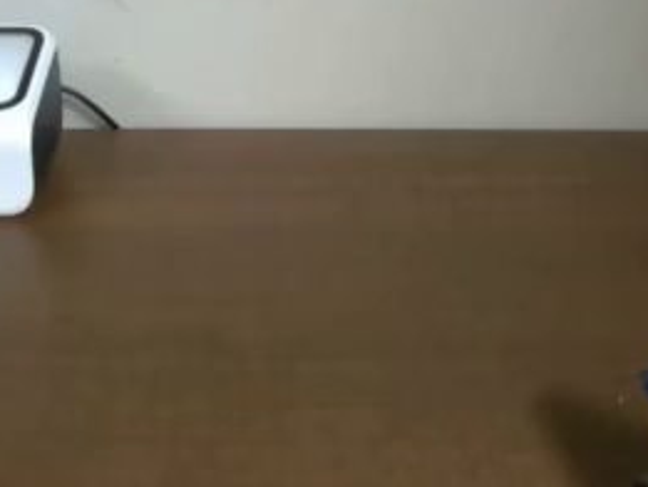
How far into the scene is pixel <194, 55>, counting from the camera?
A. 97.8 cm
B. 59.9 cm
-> B
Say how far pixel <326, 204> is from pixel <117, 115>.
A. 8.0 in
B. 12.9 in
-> A
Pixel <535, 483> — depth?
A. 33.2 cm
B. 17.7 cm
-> A
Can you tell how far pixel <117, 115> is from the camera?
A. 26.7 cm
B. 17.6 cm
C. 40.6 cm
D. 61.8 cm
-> D
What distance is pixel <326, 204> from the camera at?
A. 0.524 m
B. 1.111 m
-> A
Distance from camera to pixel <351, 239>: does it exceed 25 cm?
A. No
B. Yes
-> B
